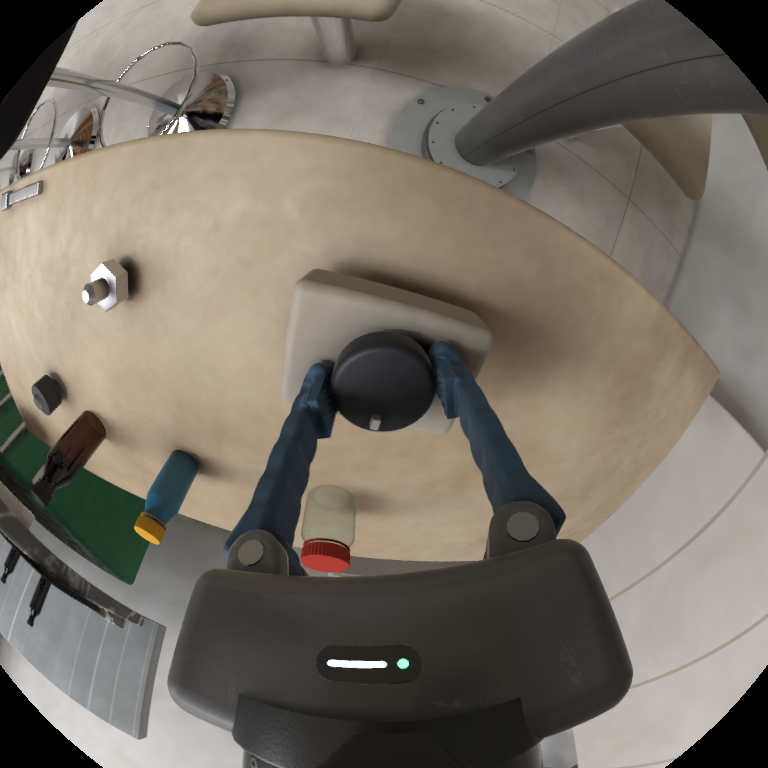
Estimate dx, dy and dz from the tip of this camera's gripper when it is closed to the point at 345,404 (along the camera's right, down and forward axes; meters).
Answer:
(-0.021, 0.016, -0.015)

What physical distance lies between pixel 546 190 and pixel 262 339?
3.866 feet

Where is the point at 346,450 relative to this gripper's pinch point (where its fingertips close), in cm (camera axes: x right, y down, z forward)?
(-4.2, 8.0, 14.3)

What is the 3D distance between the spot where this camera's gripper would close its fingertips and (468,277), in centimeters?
11.8

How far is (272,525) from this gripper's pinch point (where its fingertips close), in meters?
0.113

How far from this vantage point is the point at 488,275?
0.717ft

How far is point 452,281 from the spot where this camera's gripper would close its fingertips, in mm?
108

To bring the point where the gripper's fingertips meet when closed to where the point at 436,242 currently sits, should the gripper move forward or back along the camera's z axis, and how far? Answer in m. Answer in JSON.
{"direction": "forward", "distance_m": 0.028}

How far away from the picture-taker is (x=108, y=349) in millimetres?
235

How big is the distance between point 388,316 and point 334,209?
4.18 inches

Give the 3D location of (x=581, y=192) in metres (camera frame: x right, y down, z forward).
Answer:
(0.816, -0.791, 0.796)

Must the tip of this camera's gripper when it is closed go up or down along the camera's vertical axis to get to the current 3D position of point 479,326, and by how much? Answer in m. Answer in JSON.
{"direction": "up", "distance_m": 0.032}

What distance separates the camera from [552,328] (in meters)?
0.245

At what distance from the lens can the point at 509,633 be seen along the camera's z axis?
3.4cm

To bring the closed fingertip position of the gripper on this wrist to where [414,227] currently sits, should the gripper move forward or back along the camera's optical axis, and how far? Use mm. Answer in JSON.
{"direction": "forward", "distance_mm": 21}

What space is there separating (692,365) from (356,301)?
53.3cm

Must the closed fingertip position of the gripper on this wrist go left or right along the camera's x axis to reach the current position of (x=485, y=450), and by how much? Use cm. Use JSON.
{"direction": "right", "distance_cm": 3.7}

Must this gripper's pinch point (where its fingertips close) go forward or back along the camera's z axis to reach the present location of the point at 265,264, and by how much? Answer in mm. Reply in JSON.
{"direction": "forward", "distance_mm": 31}

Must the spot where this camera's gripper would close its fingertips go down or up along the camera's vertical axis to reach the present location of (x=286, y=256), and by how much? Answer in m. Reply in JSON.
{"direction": "up", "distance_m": 0.098}

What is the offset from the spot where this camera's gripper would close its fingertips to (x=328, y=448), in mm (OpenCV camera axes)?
(-63, 78, 141)
